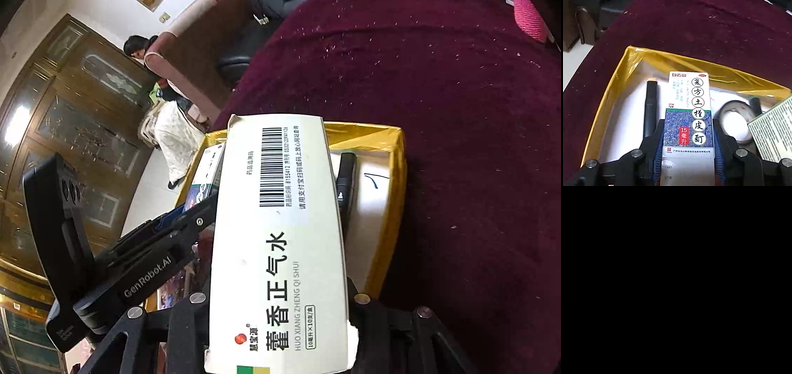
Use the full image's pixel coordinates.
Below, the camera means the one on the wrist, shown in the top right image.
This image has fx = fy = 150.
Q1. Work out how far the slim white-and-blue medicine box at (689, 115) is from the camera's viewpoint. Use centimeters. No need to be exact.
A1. 11 cm

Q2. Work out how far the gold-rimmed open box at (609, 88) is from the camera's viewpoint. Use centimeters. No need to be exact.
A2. 13 cm

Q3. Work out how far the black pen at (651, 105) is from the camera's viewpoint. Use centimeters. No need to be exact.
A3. 16 cm

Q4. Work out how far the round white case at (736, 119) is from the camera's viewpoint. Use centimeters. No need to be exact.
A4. 18 cm

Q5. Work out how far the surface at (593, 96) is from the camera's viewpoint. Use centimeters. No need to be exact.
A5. 16 cm

